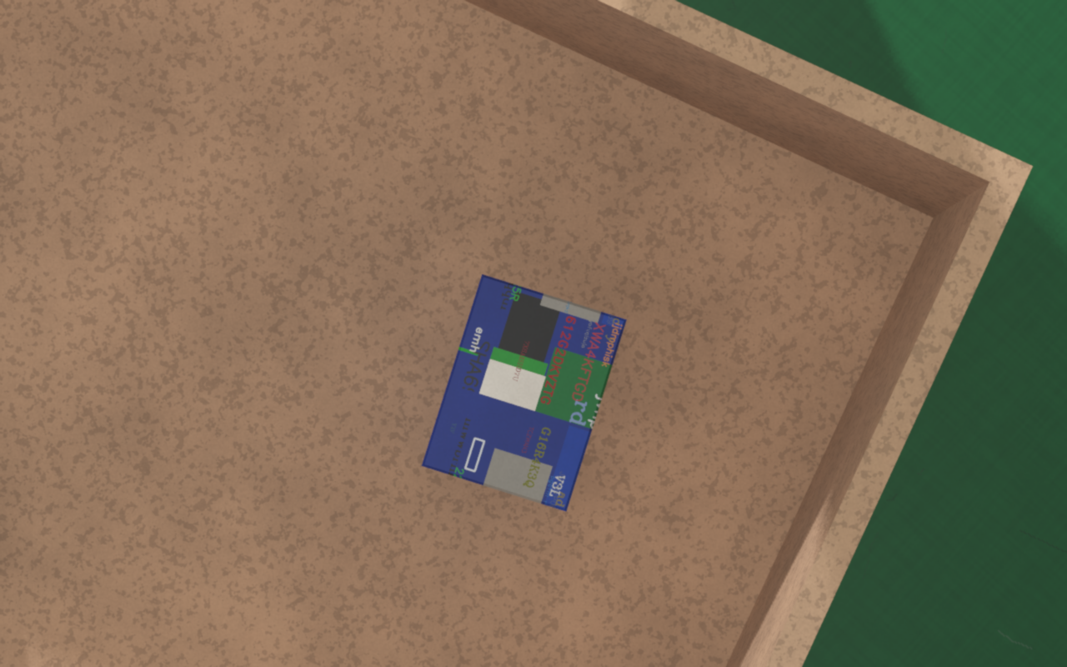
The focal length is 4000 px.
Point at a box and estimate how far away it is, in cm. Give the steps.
Pixel: (523, 393)
Opposite edges: (494, 488), (554, 297)
Apparent span = √((554 - 494)² + (488 - 297)²) = 200 px
Real span ≈ 6.5 cm
Depth = focal length · real span / apparent span = 4000 · 6.5 / 200 = 130.0 cm
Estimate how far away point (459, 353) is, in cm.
130.3
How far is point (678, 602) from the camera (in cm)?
135.3
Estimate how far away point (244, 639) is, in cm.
135.3
